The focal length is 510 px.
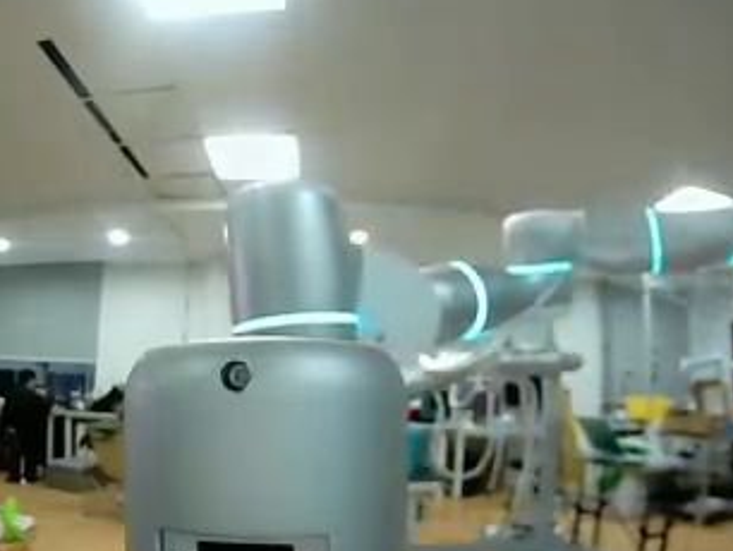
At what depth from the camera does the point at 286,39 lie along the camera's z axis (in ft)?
7.384

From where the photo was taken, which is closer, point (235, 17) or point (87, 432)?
point (235, 17)

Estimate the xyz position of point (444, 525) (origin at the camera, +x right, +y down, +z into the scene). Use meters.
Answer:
(0.676, 1.934, 3.637)

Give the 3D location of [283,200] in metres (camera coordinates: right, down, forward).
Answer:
(-0.062, -0.058, 0.383)

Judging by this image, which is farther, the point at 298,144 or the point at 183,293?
the point at 183,293

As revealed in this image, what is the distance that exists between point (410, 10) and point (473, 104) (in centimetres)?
87.8

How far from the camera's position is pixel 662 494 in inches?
127.34

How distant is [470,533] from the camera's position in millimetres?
3428

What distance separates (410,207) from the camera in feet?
14.062

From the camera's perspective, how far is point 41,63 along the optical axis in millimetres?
2057

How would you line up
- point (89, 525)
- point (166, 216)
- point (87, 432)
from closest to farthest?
1. point (89, 525)
2. point (87, 432)
3. point (166, 216)

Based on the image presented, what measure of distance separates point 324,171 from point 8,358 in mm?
4285

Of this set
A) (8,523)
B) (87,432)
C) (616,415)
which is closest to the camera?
(8,523)

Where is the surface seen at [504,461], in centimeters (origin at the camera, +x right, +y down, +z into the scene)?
(143.0, 179.0, 471.7)

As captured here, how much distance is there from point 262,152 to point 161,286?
2.577 meters

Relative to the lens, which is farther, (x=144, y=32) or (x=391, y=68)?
(x=391, y=68)

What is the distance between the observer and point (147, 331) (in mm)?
5078

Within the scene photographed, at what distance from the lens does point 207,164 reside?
11.413 ft

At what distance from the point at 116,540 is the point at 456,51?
11.561ft

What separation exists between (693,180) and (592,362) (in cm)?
226.0

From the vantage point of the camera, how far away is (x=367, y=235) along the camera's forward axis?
4874 mm

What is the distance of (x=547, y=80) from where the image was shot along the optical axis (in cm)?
252.6

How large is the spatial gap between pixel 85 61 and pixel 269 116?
1145 mm
